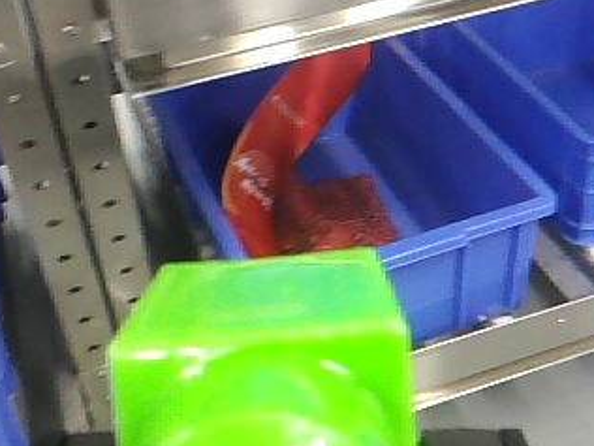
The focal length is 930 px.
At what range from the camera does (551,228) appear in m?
1.245

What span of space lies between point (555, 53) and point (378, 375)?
4.877 feet

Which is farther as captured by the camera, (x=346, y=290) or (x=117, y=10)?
(x=117, y=10)

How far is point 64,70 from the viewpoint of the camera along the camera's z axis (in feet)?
2.352

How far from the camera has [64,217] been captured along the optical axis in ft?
2.760

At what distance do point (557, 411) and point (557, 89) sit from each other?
50.4 cm

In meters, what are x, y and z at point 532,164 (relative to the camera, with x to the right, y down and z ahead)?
(0.303, -0.075, 1.204)

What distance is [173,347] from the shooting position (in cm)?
9.9

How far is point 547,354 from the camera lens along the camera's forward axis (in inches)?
47.60

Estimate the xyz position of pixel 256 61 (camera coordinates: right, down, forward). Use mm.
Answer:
(-32, -128, 727)

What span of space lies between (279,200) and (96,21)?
1.691 feet

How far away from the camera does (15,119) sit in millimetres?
738

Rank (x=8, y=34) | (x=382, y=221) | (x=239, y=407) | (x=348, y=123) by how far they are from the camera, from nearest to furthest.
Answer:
(x=239, y=407), (x=8, y=34), (x=382, y=221), (x=348, y=123)

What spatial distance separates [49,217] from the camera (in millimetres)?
835

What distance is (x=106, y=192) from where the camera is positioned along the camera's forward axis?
2.726ft

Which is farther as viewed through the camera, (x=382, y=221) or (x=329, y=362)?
(x=382, y=221)

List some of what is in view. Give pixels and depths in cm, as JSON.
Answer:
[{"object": "green block", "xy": [258, 382], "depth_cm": 9.5}]

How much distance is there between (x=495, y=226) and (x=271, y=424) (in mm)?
968
